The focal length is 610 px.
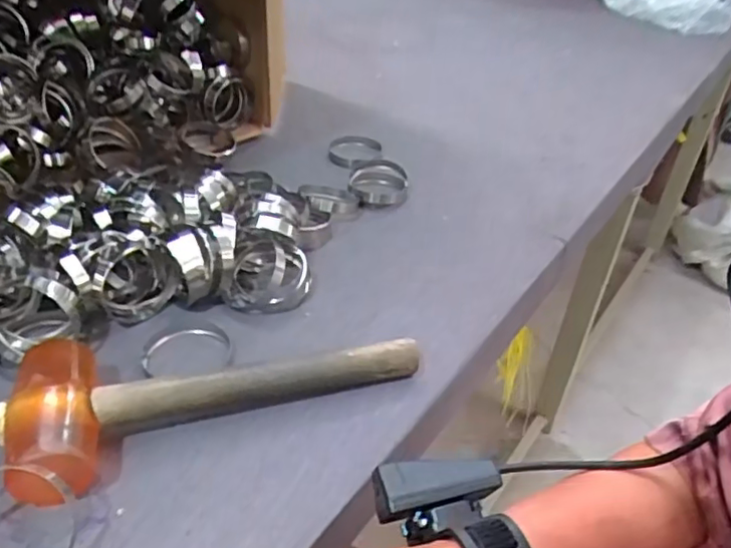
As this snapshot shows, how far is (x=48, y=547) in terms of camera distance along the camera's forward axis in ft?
1.24

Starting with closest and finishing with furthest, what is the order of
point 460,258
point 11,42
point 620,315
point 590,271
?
point 460,258
point 11,42
point 590,271
point 620,315

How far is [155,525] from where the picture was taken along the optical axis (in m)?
0.40

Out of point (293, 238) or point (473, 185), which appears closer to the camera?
point (293, 238)

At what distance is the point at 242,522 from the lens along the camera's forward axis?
1.323 ft

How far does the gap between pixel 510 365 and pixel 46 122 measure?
1.969 ft

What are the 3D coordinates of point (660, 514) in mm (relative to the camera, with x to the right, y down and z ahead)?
(165, 135, 345)

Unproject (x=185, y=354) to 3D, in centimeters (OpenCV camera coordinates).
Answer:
(-14.9, 6.7, 50.9)

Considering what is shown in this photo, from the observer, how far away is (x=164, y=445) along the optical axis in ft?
1.47

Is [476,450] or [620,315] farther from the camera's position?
[620,315]

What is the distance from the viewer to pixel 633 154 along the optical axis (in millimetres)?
852

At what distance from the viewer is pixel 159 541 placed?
0.39m

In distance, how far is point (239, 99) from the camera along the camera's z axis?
85.3 centimetres

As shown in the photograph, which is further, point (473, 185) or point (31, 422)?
point (473, 185)

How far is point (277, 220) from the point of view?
55.6 cm

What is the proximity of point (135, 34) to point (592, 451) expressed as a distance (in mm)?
1211

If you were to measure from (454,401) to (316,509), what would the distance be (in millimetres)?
166

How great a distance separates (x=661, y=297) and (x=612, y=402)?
0.51 m

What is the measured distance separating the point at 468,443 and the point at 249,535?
0.99 metres

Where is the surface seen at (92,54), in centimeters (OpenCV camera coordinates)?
(-34.3, -27.6, 77.3)

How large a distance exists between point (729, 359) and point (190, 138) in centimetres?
142.7

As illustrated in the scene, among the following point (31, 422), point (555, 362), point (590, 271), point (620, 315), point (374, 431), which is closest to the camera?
point (31, 422)

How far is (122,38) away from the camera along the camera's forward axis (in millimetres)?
763
